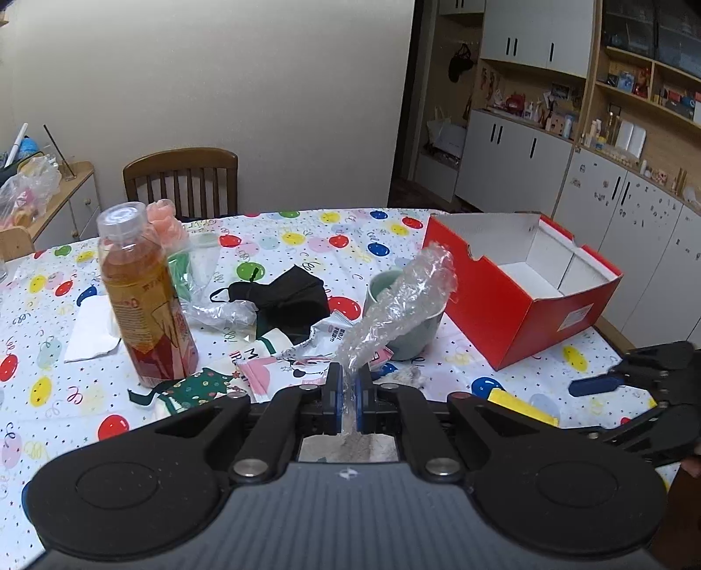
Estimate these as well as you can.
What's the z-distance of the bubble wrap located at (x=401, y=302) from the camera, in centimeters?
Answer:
15.5 centimeters
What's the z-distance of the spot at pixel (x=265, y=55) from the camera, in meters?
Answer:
0.935 meters
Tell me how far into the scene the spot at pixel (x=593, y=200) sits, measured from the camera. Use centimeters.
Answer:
151.2 centimeters
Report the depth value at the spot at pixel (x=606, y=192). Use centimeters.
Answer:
141.5 centimeters
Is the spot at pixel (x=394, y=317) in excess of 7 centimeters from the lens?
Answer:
Yes
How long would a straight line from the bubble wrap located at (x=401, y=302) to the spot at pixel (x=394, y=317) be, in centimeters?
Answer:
0.8 centimeters
